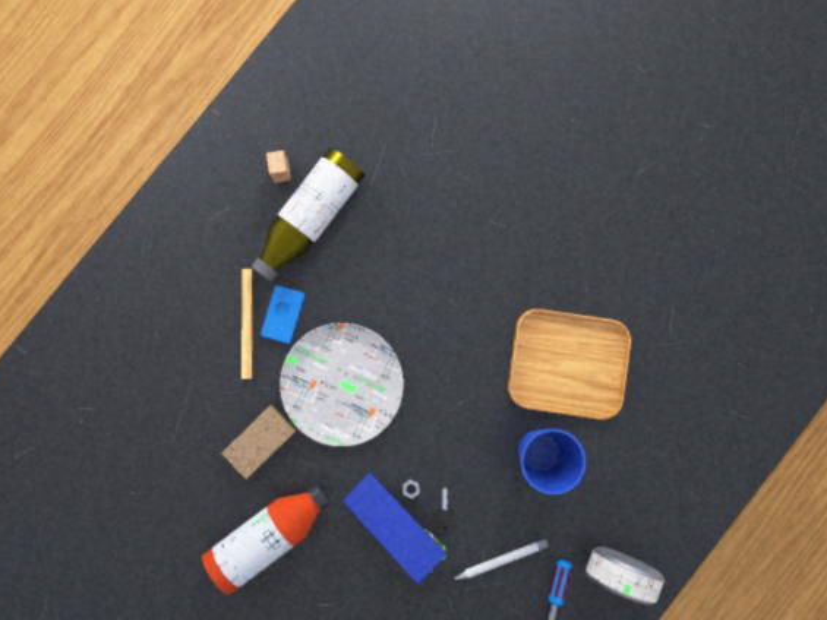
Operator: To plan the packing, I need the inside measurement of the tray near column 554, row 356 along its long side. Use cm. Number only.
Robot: 13.6
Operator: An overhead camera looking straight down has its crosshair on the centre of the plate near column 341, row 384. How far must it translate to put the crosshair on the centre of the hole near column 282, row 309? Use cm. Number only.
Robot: 11.7
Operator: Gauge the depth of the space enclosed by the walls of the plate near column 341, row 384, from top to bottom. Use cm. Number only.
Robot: 1.1
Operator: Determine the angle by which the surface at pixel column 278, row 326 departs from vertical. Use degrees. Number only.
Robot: 90
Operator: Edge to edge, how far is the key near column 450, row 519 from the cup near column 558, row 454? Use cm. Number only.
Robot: 9.6
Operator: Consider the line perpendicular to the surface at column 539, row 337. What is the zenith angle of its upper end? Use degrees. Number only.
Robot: 0
